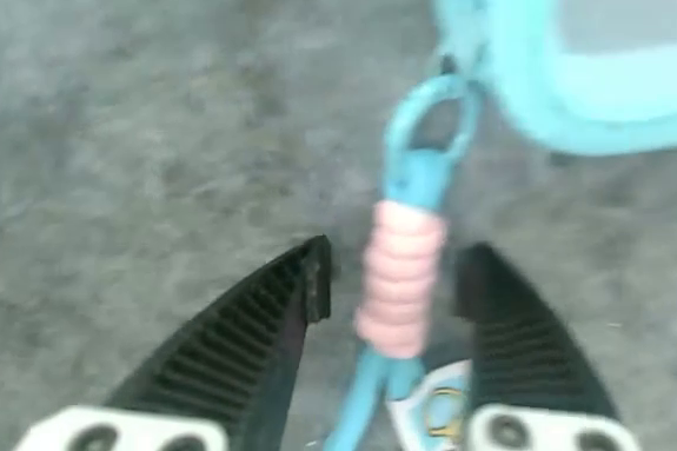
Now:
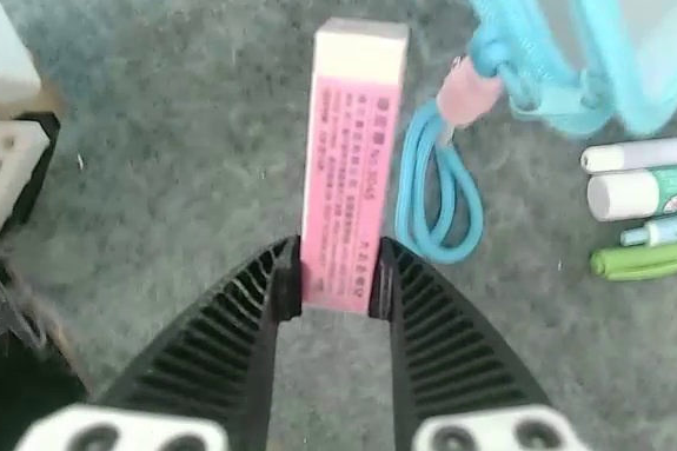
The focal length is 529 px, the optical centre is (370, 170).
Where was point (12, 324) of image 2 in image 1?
out of view
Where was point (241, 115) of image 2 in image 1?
[186, 270]
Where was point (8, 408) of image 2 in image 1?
out of view
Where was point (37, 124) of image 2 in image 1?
out of view
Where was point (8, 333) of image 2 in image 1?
out of view
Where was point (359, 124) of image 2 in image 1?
moved
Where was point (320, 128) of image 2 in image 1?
moved
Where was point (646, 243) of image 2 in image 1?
out of view
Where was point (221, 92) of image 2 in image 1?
[143, 231]
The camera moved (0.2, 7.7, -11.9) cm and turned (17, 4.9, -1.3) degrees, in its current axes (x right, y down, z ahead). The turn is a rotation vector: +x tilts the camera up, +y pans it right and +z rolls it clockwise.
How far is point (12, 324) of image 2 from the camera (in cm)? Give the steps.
In image 1: out of view, so can't triangulate
Estimated depth ≈ 21.8 cm
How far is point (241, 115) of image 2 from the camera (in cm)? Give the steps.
In image 1: (186, 270)
Lens distortion: small
Corrected for the turn = (186, 270) rotated by (-17, -4.9, 1.3) degrees = (105, 450)
Parallax in y = 450 − 115 = 335 px
Pixels from centre = 450 − 170 = 280 px
Depth = (focal length × move down − pixels from centre × move ahead) / parallax = (529 × 7.7 − 280 × (-11.9)) / 335 = (4073.3 − (-3332)) / 335 = 7405.3 / 335 = 22.1 cm
